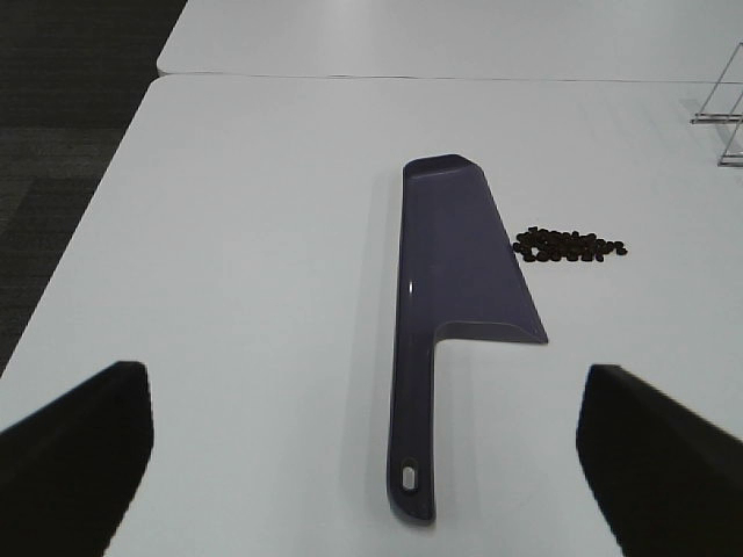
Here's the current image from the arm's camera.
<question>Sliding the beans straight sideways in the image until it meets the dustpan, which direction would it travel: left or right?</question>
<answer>Left</answer>
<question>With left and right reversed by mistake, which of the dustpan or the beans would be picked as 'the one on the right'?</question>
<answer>The dustpan</answer>
